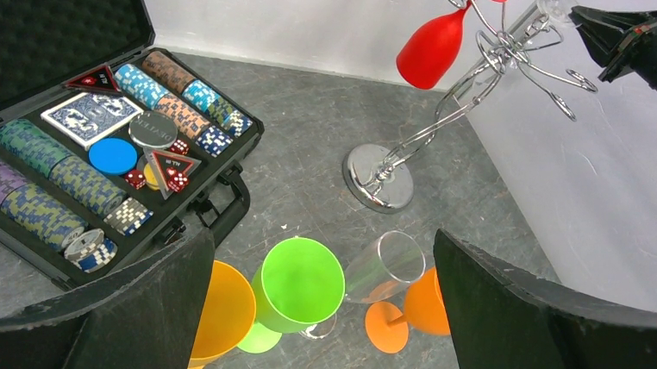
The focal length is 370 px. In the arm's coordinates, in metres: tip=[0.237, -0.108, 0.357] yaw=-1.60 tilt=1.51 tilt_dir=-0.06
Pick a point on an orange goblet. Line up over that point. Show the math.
Orange goblet: pixel (387, 322)
Going straight down, the gripper lands at: (224, 347)
Offset right in the picture ≈ 0.257 m
Offset up in the picture ≈ 0.092 m
Picture right, in the arm's axes = (cos(yaw), sin(yaw)) = (cos(-1.60), sin(-1.60)) = (-0.029, -1.000)
Picture up, in the arm's axes = (-sin(yaw), cos(yaw)) = (1.000, -0.029)
Move = offset right · picture right + offset up · picture up = 0.257 · (-0.029, -1.000) + 0.092 · (1.000, -0.029) = (0.085, -0.260) m
New position = tip + move = (0.237, -0.108) + (0.085, -0.260) = (0.322, -0.368) m
Length of the move = √(0.085² + (-0.260)²) = 0.274 m
Lined up already (within 0.02 m)? 0.274 ≥ 0.02, so no
